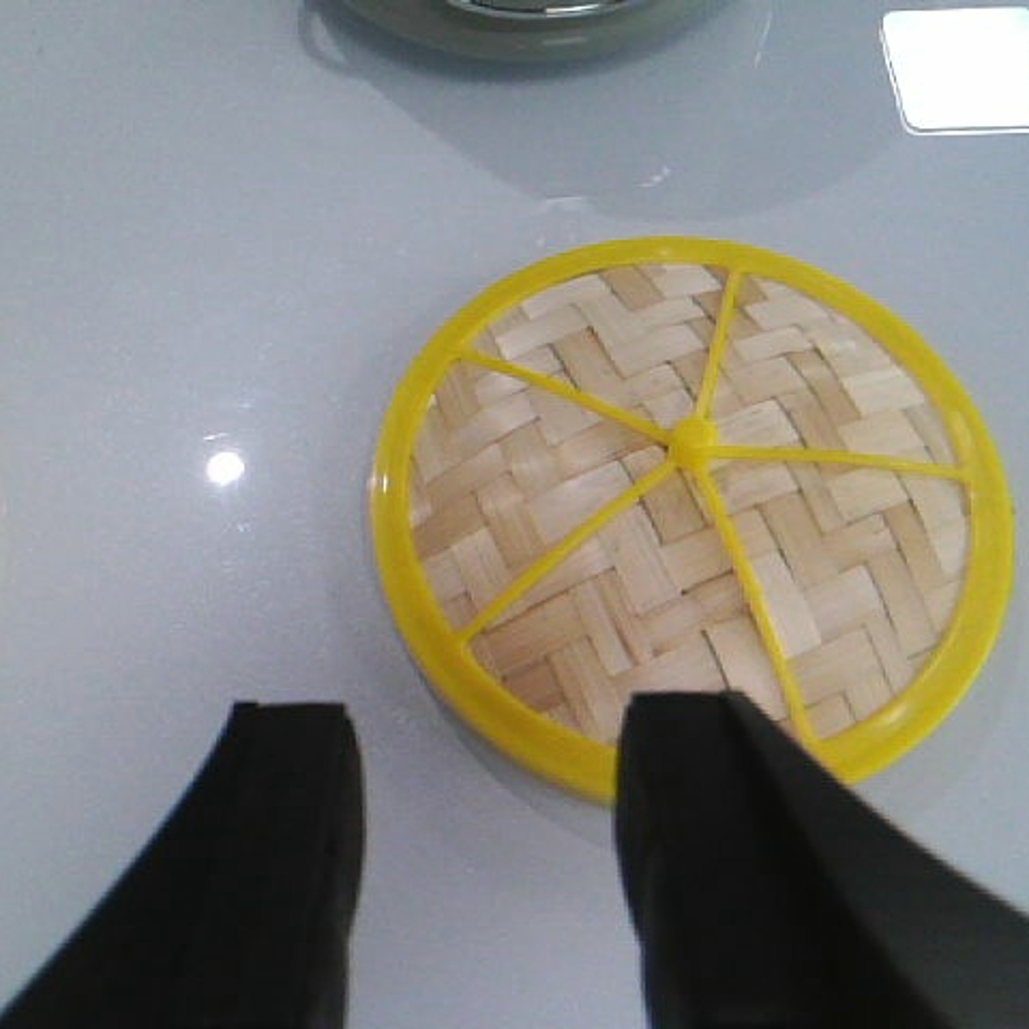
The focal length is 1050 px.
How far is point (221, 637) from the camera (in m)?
0.372
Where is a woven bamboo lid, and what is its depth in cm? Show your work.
Location: (676, 466)
Edges: (375, 538), (1003, 489)
Apparent size = sqrt((1003 - 375)^2 + (538 - 489)^2) = 630 px
Actual size ≈ 21.8 cm
Distance from the camera = focal length * actual size / apparent size = 1050 * 21.8 / 630 = 36.3 cm
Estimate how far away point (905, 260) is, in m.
0.442
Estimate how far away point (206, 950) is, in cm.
7.5
